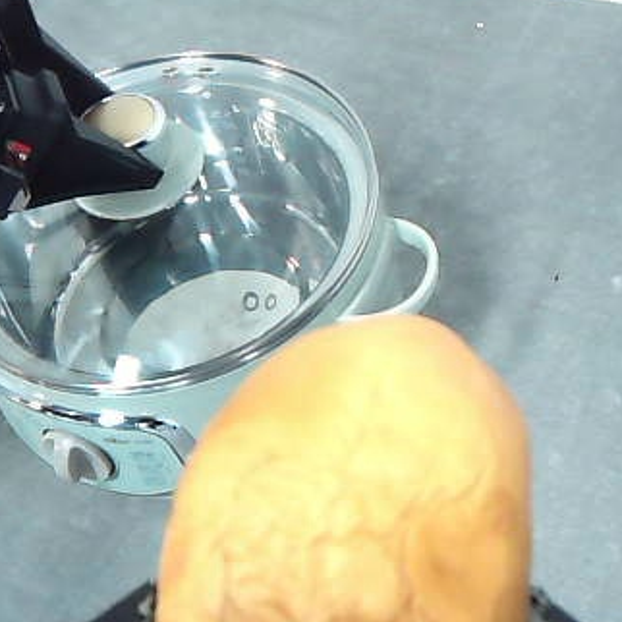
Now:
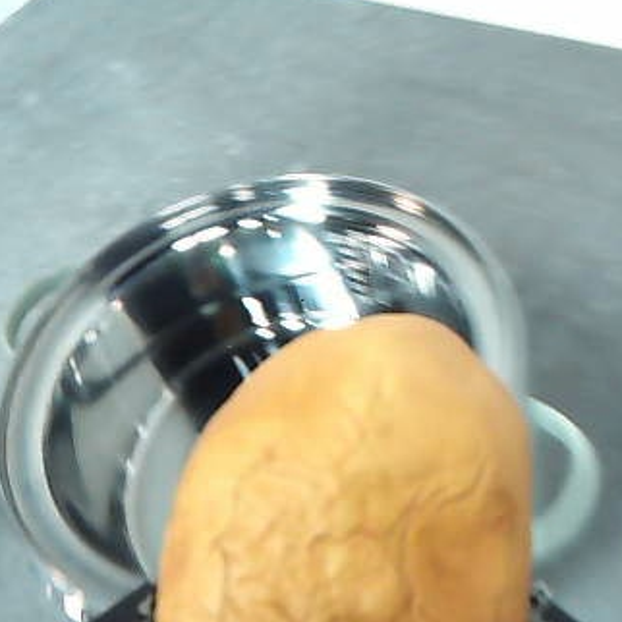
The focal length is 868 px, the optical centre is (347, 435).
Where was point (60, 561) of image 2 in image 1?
[19, 370]
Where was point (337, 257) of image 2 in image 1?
[223, 128]
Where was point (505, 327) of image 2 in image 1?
[365, 164]
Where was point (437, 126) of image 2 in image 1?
[291, 43]
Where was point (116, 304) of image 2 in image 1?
hidden
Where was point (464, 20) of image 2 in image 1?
out of view
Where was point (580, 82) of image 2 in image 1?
[410, 2]
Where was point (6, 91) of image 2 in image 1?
out of view
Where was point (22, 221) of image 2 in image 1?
out of view
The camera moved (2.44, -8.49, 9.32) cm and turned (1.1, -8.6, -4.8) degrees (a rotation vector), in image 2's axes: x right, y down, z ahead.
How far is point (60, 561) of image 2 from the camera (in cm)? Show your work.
In image 1: (19, 370)
Lens distortion: small
With the camera's turn undone = (19, 370) rotated by (-1.1, 8.6, 4.8) degrees = (167, 368)
Disparity in y = 368 - 561 = -193 px
Pixels from centre = 368 - 435 = -67 px
Depth = (focal length · move down - pixels from centre · move ahead) / disparity = (868 · (-8.49) - (-67) · 9.32) / (-193) = (-7369.32 - (-624.44)) / (-193) = -6744.88 / (-193) = 34.9 cm
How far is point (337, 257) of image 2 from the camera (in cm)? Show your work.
In image 1: (223, 128)
Lens distortion: small
With the camera's turn undone = (223, 128) rotated by (-1.1, 8.6, 4.8) degrees = (379, 145)
Disparity in y = 145 - 257 = -112 px
Pixels from centre = 145 - 435 = -290 px
Depth = (focal length · move down - pixels from centre · move ahead) / disparity = (868 · (-8.49) - (-290) · 9.32) / (-112) = (-7369.32 - (-2702.8)) / (-112) = -4666.52 / (-112) = 41.7 cm
